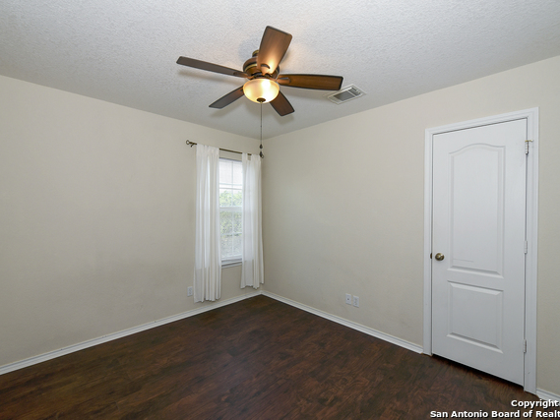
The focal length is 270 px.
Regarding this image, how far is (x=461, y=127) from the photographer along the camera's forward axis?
8.30ft

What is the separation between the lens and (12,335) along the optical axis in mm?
2354

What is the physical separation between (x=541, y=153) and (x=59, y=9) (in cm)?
347

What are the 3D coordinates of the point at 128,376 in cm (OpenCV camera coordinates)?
(-133, 146, 232)

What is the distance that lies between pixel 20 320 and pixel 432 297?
12.8ft

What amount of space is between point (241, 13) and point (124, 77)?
1.39 meters

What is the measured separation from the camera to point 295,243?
4048 mm

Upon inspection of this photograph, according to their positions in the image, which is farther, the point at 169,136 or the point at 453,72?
the point at 169,136

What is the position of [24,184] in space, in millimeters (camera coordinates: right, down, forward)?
(-2374, -237, 2423)

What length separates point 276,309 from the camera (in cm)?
388

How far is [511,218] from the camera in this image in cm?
229

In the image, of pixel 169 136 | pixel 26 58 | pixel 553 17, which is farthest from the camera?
pixel 169 136

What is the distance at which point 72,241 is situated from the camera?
2694 mm

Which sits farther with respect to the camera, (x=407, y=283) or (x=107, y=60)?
(x=407, y=283)

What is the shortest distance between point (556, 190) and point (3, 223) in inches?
180

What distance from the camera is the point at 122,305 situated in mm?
3040

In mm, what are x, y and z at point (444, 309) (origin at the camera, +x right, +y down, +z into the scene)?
(1583, 961, 2650)

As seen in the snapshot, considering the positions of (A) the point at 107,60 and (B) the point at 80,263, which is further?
(B) the point at 80,263

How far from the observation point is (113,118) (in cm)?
297

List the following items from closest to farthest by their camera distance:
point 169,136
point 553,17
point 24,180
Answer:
point 553,17 → point 24,180 → point 169,136

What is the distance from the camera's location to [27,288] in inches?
95.8

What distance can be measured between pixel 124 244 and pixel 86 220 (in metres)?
0.47

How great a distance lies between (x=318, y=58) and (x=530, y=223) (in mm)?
2133
